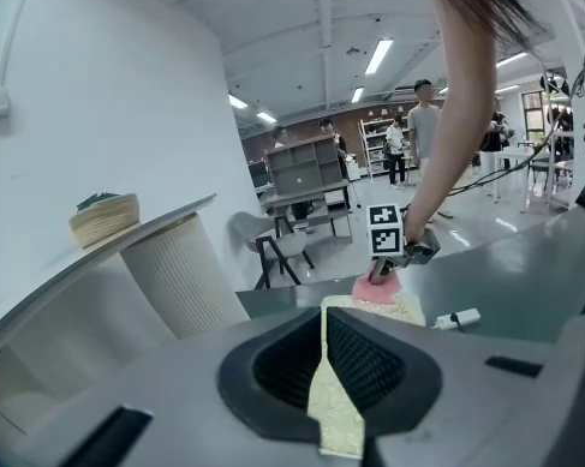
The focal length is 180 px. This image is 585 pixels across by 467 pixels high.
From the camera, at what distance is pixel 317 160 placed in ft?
7.044

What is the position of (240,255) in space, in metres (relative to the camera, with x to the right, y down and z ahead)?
(-0.464, 0.196, 1.631)

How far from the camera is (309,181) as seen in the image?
2300 millimetres

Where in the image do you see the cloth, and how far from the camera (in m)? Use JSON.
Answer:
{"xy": [375, 288], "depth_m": 0.414}

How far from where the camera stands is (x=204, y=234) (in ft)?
2.043

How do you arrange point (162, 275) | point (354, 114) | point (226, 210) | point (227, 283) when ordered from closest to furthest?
point (162, 275) < point (227, 283) < point (226, 210) < point (354, 114)

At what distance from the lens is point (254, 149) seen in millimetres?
4900

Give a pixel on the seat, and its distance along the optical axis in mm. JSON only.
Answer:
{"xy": [409, 307], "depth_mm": 366}

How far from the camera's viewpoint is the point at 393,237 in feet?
0.964

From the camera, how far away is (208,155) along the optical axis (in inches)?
54.42

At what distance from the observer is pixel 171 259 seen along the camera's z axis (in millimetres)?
479

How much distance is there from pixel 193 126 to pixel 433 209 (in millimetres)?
1612

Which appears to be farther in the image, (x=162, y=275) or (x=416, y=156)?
(x=416, y=156)

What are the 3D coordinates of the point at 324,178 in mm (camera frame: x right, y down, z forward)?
(408, -711, 2227)

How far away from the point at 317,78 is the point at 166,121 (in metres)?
3.731

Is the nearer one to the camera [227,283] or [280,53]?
[227,283]

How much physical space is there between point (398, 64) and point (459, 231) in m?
3.888

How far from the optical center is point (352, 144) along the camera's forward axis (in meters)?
4.648

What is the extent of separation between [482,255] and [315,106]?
5.265 m
